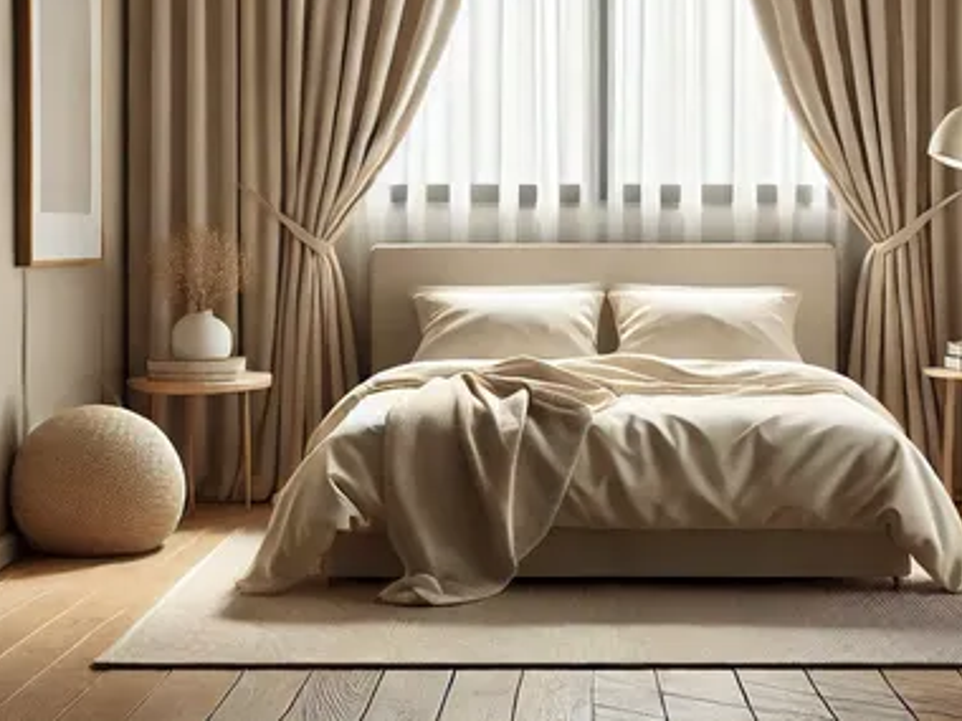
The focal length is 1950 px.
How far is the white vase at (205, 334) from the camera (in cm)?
656.2
